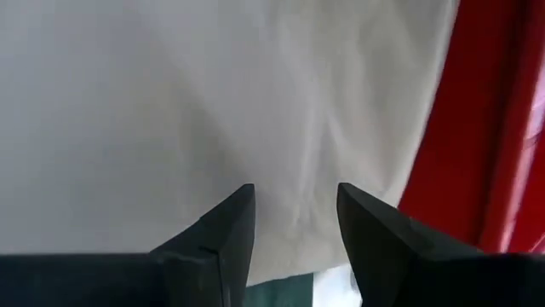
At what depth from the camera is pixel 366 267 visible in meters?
0.086

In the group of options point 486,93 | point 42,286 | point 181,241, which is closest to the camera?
point 42,286

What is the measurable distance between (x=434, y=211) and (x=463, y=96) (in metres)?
0.121

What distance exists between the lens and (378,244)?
0.077 meters

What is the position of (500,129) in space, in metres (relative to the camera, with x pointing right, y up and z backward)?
(0.194, 0.021, -0.230)

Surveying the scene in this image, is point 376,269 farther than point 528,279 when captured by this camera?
Yes

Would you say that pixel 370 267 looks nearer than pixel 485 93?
Yes

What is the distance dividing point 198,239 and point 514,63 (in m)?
0.276

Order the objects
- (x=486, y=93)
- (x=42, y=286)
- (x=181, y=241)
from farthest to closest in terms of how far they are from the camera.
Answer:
(x=486, y=93)
(x=181, y=241)
(x=42, y=286)

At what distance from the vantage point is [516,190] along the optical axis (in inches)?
9.07

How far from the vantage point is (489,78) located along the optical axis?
0.768ft

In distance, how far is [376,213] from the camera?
79mm

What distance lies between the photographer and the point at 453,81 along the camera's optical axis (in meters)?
0.258

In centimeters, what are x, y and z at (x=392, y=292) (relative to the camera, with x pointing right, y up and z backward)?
(3.1, -3.6, -7.0)

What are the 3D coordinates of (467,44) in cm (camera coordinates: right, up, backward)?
(17.6, 9.8, -24.5)

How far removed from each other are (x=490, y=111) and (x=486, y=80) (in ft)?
0.087

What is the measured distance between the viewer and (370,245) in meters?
0.082

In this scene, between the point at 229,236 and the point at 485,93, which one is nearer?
the point at 229,236

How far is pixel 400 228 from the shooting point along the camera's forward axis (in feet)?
0.225

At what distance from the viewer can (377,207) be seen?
82 mm

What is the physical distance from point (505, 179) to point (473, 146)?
0.038 m

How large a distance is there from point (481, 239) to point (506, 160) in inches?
3.05

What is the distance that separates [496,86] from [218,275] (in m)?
0.278
